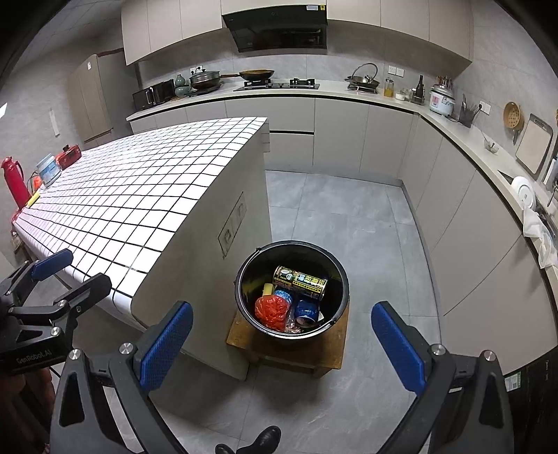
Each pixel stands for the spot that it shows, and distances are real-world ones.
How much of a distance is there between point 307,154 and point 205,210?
1629mm

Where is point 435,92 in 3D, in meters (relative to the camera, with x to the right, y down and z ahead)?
(1.272, -1.222, 1.105)

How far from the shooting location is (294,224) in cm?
151.9

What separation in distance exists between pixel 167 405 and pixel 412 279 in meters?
1.567

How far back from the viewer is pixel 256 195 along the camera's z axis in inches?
28.93

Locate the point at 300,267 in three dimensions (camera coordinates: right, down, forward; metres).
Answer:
(0.052, 0.071, 0.569)

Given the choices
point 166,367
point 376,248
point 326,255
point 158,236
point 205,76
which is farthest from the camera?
point 205,76

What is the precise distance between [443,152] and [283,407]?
1.630 metres

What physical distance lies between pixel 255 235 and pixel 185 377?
804mm

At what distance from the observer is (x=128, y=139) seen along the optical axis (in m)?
0.700

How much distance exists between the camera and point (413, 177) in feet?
4.771

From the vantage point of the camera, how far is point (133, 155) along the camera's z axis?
527 mm

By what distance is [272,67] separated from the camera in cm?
163.1

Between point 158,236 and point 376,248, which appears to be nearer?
point 158,236

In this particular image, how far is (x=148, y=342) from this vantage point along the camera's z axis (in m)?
0.070

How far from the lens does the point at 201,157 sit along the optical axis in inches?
17.33

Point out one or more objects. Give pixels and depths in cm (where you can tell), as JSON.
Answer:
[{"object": "low wooden stool", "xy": [327, 352], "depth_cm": 55.7}, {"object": "red flask", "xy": [14, 182]}, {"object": "blue can", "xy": [306, 311], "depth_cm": 50.6}, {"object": "small carton", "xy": [49, 169]}, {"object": "crumpled red wrapper", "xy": [271, 312], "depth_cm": 48.8}, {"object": "dark shoe", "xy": [265, 438]}]

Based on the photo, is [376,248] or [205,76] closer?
[376,248]
